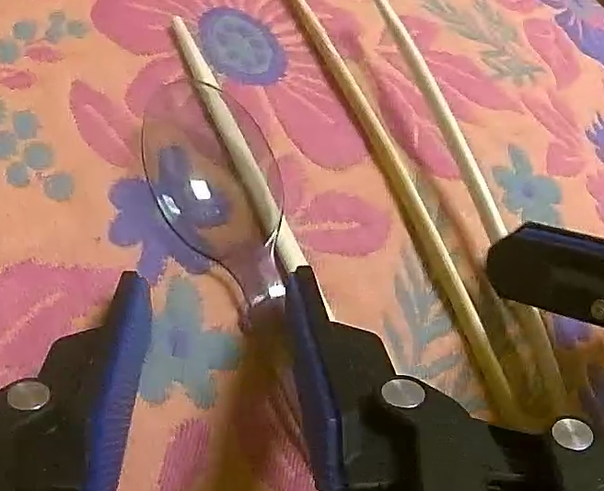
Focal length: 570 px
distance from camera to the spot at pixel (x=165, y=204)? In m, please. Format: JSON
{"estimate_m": 0.145}
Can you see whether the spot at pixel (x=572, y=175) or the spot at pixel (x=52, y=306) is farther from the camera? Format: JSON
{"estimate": "spot at pixel (x=572, y=175)"}
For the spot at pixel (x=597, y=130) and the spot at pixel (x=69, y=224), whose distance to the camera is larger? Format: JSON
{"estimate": "spot at pixel (x=597, y=130)"}
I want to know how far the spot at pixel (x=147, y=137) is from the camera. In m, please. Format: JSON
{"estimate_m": 0.153}
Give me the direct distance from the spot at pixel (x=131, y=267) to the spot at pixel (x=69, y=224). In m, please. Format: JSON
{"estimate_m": 0.019}
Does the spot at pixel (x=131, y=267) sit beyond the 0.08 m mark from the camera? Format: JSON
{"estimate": true}
